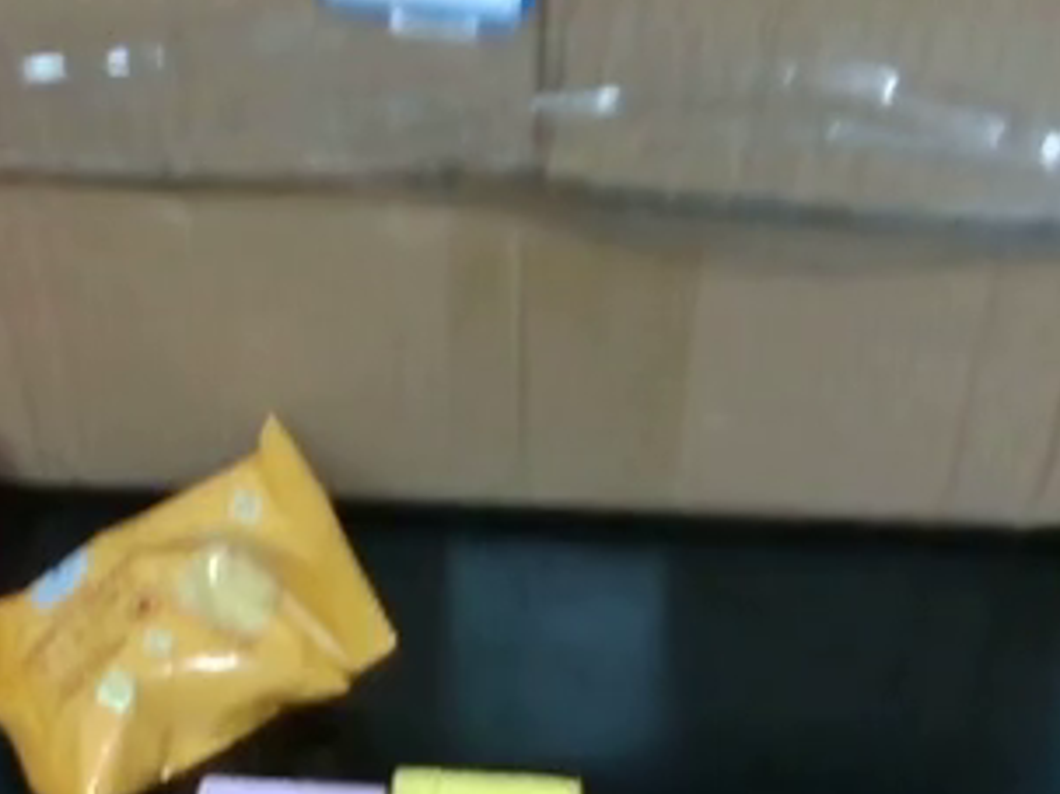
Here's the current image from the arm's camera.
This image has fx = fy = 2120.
- Could a parallel gripper set to 2 cm close around the orange cracker packet? True or false?
= False
- How long do you think the orange cracker packet is, in centimeters? Number only.
= 8.2
- what depth is the orange cracker packet at
Give it in centimeters. Number only.
= 43.9
